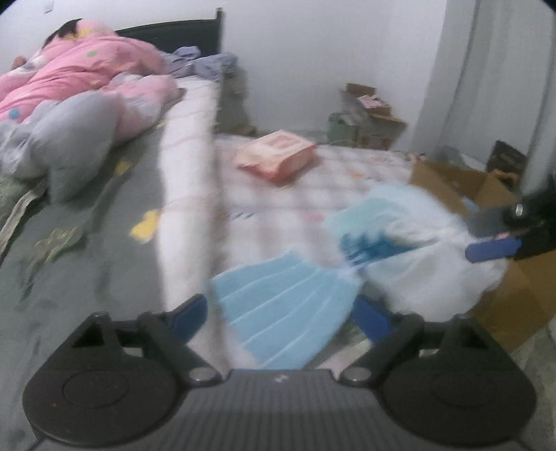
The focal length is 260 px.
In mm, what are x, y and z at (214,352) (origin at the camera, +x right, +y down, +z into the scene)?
(-61, 120, 223)

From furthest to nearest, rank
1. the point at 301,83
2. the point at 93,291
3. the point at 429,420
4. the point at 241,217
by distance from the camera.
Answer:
the point at 301,83 > the point at 241,217 > the point at 93,291 > the point at 429,420

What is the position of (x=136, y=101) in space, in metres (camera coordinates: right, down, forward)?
(-0.386, -0.342, 0.587)

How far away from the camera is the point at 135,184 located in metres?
0.403

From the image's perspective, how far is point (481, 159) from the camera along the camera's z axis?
1.292m

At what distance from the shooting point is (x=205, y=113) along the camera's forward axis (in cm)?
68.9

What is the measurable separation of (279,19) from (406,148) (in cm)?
131.1

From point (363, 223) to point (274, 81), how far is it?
1.782m

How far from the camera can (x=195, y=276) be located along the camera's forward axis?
0.265 meters

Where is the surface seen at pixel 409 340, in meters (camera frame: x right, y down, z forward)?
(0.044, 0.038, 0.073)

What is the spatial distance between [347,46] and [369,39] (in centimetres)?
20.3

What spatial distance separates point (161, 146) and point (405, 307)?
544 mm

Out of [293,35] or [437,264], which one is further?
[293,35]

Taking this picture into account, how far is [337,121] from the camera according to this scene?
5.946 ft

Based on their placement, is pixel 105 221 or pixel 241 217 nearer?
pixel 105 221

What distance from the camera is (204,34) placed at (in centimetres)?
139.0

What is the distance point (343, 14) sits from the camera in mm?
1436

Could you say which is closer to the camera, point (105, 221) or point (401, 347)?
point (401, 347)

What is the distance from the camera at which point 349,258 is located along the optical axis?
30.2 cm

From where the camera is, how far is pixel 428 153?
5.543ft

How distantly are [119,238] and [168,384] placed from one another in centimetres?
29.5

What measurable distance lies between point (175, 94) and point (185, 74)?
0.526 meters

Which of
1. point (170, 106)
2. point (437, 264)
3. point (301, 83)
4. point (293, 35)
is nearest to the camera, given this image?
point (437, 264)
